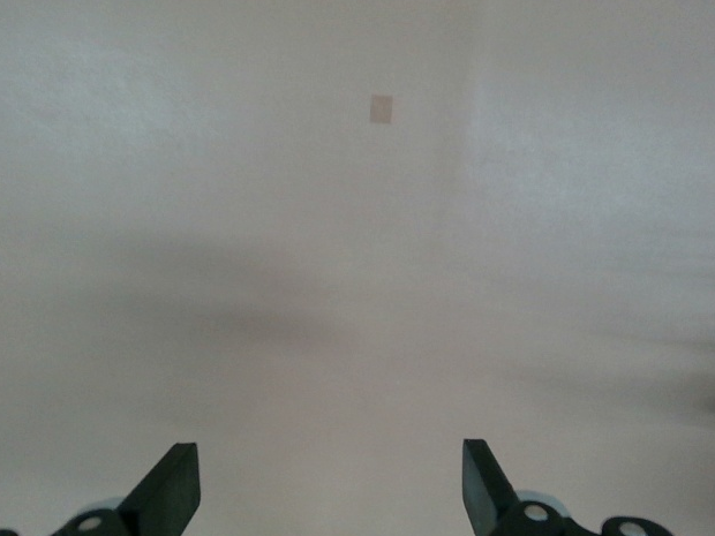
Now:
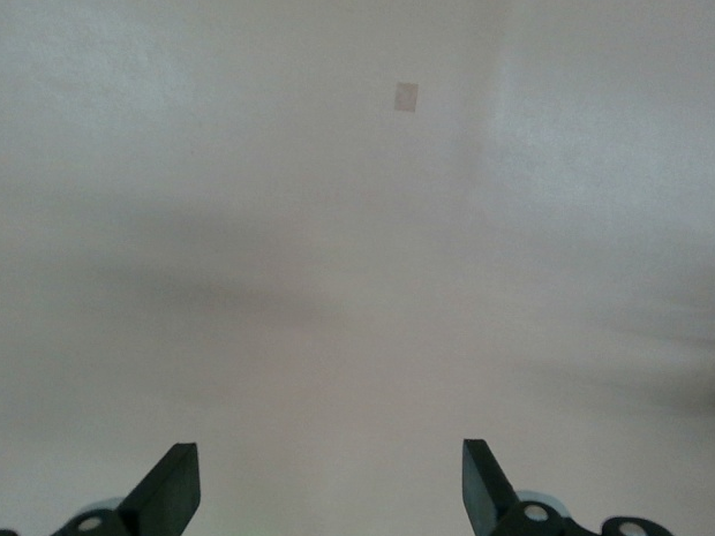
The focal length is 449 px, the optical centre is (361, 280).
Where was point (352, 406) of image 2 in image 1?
[343, 423]
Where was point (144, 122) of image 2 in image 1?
[125, 147]
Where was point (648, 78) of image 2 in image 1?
[624, 79]
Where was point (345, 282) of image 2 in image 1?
[329, 297]
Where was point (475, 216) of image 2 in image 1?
[457, 224]
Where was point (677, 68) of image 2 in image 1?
[652, 67]
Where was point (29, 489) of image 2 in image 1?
[20, 520]
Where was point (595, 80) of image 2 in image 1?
[570, 83]
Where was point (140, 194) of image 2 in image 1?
[122, 217]
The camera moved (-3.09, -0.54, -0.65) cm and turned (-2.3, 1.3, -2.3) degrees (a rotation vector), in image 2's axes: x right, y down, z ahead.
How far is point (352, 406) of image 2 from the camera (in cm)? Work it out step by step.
Same point in image 1: (343, 423)
Lens distortion: small
Without the rotation = (343, 423) rotated by (2.3, -1.3, 2.3) degrees = (328, 403)
Disparity in x = 328 - 352 = -24 px
Pixels from centre = 328 - 361 = -33 px
Depth = (focal length * move right - pixels from centre * move ahead) / disparity = (449 * (-3.09) - (-33) * (-0.65)) / (-24) = (-1387.41 - 21.45) / (-24) = -1408.86 / (-24) = 58.7 cm
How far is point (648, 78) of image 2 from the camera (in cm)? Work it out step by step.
Same point in image 1: (624, 79)
Lens distortion: small
Without the rotation = (624, 79) rotated by (2.3, -1.3, 2.3) degrees = (623, 70)
Disparity in x = 623 - 648 = -25 px
Pixels from centre = 623 - 361 = 262 px
Depth = (focal length * move right - pixels from centre * move ahead) / disparity = (449 * (-3.09) - 262 * (-0.65)) / (-25) = (-1387.41 - (-170.3)) / (-25) = -1217.11 / (-25) = 48.7 cm
